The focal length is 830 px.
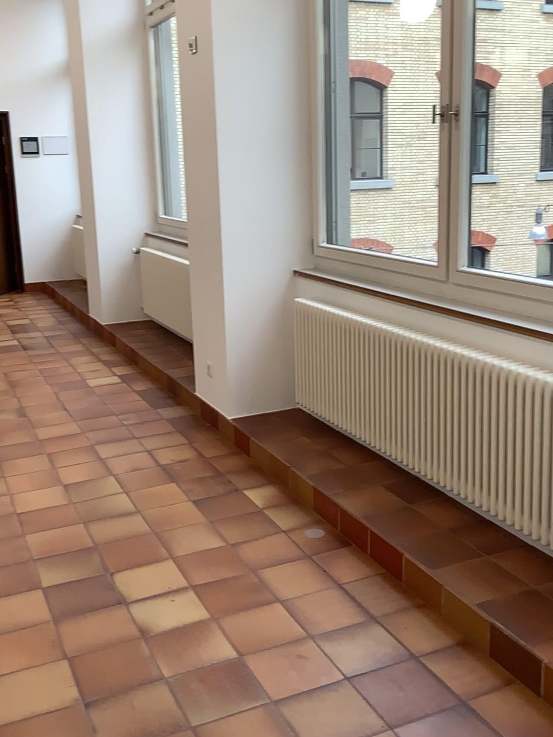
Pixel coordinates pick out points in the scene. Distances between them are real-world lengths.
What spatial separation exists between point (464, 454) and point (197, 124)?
251cm

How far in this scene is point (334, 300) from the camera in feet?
14.0

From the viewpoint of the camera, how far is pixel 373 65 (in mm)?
4623

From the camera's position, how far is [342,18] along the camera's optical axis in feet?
14.9

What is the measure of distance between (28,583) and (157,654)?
735mm

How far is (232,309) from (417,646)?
2.43m

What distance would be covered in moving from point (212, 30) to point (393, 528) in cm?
278

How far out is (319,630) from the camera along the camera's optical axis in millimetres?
2845

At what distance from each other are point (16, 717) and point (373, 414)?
2097mm

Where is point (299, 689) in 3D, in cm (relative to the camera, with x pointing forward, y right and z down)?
(254, 7, 95)

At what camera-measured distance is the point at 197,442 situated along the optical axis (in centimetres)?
466

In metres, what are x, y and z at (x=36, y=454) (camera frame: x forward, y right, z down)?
(4.55, -1.29, 0.46)

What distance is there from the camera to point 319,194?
4637 mm

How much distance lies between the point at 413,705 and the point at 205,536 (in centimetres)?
133

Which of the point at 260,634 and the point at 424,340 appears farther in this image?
the point at 424,340

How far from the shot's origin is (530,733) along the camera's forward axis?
7.61 feet

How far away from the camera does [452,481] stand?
11.4 feet

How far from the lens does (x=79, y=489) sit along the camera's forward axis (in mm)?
4074

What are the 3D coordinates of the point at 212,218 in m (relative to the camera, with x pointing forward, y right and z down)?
(4.71, -0.36, -0.85)
